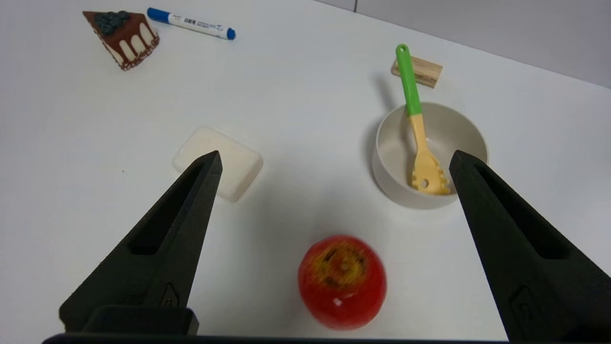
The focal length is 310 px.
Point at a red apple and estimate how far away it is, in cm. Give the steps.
Pixel: (341, 281)
Endpoints: (320, 241), (365, 324)
Span in the image = √((365 − 320)² + (324 − 241)²) = 94 px
True span ≈ 7.5 cm
Distance from the camera = focal length × true span / span in the image = 310 × 7.5 / 94 = 24.7 cm
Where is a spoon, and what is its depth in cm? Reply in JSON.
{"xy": [416, 129], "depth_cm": 34.8}
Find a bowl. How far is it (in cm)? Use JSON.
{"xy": [396, 181], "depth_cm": 30.5}
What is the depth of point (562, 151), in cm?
40.4
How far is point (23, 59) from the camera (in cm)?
43.1
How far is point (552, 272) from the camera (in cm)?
7.4
